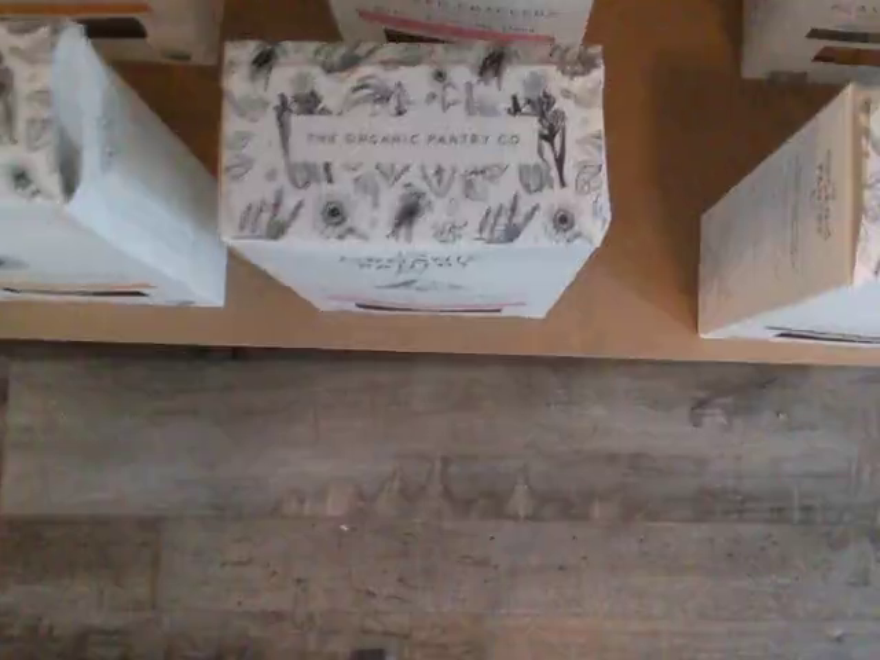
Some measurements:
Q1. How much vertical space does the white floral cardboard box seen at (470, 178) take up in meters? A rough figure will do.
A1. 0.19 meters

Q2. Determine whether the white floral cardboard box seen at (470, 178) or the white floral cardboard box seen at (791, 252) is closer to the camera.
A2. The white floral cardboard box seen at (470, 178)

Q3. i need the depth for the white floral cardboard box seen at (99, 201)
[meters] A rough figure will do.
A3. 0.28 meters

